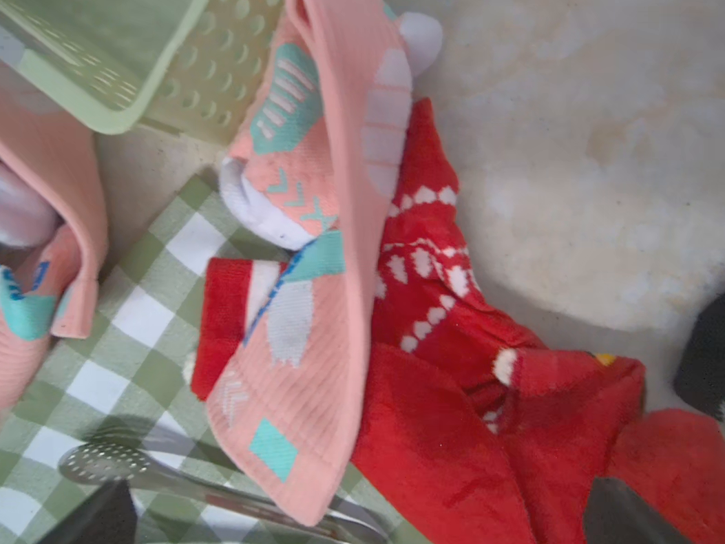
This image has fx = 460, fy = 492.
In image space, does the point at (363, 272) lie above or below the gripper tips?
above

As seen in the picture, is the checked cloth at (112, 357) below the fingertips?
no

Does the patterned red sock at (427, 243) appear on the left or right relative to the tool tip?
right

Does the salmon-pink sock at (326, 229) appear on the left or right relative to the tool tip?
left

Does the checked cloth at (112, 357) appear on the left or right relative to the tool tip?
left

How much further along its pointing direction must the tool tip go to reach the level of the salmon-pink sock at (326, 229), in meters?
0.135m

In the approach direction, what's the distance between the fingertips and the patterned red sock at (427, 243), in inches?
5.0in

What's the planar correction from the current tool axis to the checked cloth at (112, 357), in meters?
left 0.137m, down 0.083m

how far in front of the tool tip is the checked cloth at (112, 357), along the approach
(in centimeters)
13.0cm

